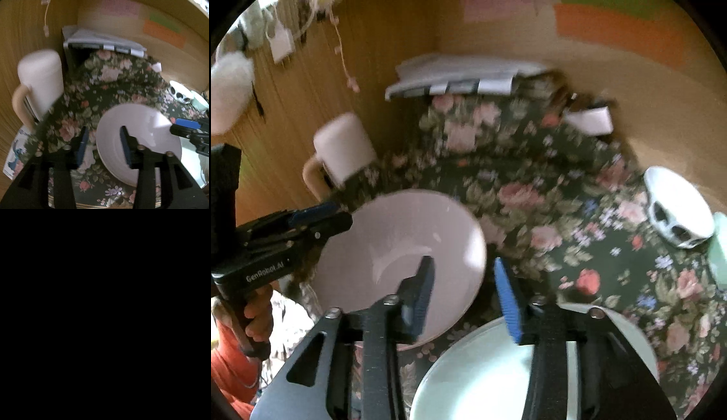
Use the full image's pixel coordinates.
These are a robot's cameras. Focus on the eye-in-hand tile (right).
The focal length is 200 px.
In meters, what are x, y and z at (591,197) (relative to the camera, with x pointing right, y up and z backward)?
(0.160, 0.023, -0.215)

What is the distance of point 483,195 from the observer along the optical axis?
0.833ft

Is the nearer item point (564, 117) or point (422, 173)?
point (564, 117)

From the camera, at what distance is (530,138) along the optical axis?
223mm

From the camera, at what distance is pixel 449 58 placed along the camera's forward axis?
30.9 centimetres

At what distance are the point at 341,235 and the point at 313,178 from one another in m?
0.122

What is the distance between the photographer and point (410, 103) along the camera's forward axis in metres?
0.334

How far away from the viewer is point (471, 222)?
0.154 m

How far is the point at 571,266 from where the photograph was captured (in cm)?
16.8

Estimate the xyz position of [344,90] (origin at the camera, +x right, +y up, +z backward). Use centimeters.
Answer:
(-19.1, 19.8, -22.8)

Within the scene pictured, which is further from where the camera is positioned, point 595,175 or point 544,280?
point 595,175

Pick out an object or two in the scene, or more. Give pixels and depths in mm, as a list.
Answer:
- pale green plate (485, 371): 112 mm
- pale pink plate (402, 245): 209 mm

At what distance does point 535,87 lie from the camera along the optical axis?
19.8 centimetres

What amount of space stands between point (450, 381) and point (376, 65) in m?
0.425

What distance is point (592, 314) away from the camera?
0.064 m

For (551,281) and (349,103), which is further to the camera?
(349,103)

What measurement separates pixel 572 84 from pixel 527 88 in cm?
10.9

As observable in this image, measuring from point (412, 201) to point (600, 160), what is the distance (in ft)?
0.770
